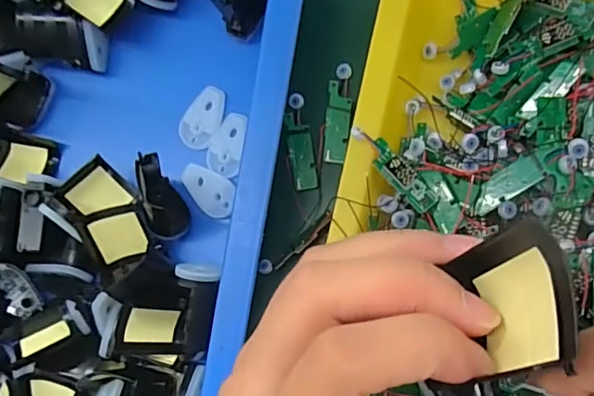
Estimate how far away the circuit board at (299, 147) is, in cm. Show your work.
Opposite edges: (291, 112), (302, 192)
Physical size ≈ 4.5 cm
Size in pixels = √((302 - 291)² + (192 - 112)²) = 81 px
Focal length ≈ 520 px
Depth = focal length · physical size / size in pixels = 520 · 4.5 / 81 = 28.9 cm
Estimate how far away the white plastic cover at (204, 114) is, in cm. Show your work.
Opposite edges: (220, 89), (186, 146)
Physical size ≈ 3.7 cm
Size in pixels = √((220 - 186)² + (146 - 89)²) = 66 px
Depth = focal length · physical size / size in pixels = 520 · 3.7 / 66 = 29.2 cm
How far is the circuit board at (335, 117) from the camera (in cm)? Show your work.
Opposite edges: (341, 81), (332, 164)
Physical size ≈ 4.5 cm
Size in pixels = √((341 - 332)² + (164 - 81)²) = 83 px
Depth = focal length · physical size / size in pixels = 520 · 4.5 / 83 = 28.2 cm
